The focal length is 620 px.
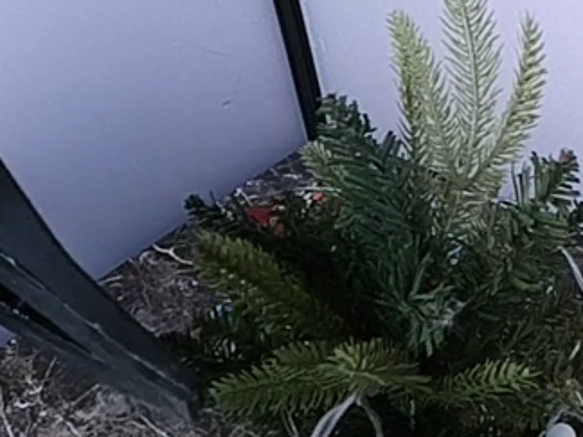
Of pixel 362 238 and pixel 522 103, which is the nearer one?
pixel 522 103

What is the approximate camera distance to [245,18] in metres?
0.929

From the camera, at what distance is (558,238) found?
0.676ft

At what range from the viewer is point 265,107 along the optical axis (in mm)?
1014

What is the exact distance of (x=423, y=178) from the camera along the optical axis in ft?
0.848

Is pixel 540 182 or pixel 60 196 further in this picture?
pixel 60 196

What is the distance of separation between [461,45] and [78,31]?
645 mm

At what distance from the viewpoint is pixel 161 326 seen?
742 mm

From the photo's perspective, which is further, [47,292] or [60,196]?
[60,196]

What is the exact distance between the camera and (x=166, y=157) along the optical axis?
91.8 centimetres

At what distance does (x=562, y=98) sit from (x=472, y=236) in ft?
1.719

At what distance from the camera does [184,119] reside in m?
0.919

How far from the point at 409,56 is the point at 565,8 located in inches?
18.04

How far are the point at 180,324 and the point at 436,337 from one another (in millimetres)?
605

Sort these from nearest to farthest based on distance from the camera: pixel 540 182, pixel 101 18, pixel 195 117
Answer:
pixel 540 182 → pixel 101 18 → pixel 195 117

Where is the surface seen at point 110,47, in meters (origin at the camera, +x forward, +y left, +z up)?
(0.800, 0.241, 0.239)

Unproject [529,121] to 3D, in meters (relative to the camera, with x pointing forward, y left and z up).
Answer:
(0.219, -0.090, 0.038)

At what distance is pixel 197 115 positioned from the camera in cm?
93.1

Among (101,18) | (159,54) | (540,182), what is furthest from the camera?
(159,54)

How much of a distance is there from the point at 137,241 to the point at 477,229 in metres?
0.760

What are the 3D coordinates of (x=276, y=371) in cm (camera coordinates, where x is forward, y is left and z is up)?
(19.1, 0.5, -4.8)

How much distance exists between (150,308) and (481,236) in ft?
1.989

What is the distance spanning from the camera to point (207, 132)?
3.129 feet
